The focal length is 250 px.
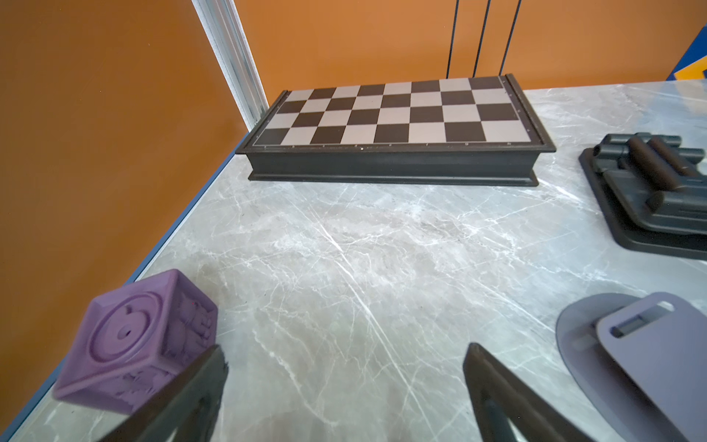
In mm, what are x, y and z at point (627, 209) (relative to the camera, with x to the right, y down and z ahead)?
(208, -5, 182)

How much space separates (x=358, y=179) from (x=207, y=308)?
18.0 cm

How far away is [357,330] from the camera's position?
0.575ft

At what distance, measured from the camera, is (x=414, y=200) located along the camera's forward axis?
0.812 ft

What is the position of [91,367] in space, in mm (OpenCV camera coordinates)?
(-134, 75, 131)

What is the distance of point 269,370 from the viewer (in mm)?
168

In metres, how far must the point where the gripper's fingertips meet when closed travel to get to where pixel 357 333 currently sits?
0.084

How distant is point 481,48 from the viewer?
1.143ft

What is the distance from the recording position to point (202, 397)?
0.256 feet

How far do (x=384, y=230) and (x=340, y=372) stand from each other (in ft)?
0.375

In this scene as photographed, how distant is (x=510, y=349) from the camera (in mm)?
153

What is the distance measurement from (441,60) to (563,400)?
392 millimetres

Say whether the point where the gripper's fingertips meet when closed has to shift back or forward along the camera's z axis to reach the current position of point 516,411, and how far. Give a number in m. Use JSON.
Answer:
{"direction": "back", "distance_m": 0.024}

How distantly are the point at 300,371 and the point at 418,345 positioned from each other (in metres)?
0.080

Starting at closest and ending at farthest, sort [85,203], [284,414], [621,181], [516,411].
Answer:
[516,411] < [284,414] < [621,181] < [85,203]

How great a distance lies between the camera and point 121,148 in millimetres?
282

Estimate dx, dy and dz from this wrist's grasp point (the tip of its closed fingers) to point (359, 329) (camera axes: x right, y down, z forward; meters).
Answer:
(0.010, 0.024, 0.080)

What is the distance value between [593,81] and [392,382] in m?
0.462

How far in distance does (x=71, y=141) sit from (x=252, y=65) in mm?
284

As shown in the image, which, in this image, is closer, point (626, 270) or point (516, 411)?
point (516, 411)

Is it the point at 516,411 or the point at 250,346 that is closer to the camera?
the point at 516,411

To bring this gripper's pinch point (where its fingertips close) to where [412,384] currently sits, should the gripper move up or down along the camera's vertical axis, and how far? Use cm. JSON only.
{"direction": "down", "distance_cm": 4.5}

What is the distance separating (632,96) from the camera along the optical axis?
30.8 cm

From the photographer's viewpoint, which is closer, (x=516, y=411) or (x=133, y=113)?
(x=516, y=411)

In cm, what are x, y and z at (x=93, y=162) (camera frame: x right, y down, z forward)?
(-26.2, -5.4, 25.8)

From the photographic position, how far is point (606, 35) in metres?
0.311

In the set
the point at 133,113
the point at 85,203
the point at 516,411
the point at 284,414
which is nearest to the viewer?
the point at 516,411
